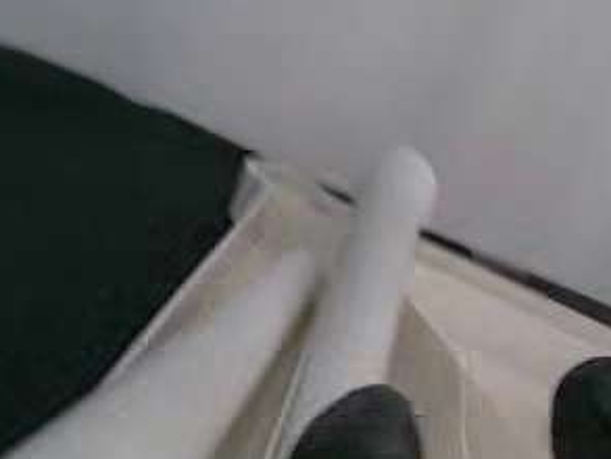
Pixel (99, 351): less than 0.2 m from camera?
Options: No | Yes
No
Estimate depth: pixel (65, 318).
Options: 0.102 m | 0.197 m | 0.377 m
0.377 m
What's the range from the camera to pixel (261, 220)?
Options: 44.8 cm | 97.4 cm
44.8 cm
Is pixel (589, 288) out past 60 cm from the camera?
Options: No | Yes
Yes
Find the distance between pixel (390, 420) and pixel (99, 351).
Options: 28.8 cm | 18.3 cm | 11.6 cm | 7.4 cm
28.8 cm
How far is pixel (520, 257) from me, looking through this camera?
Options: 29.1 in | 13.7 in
29.1 in
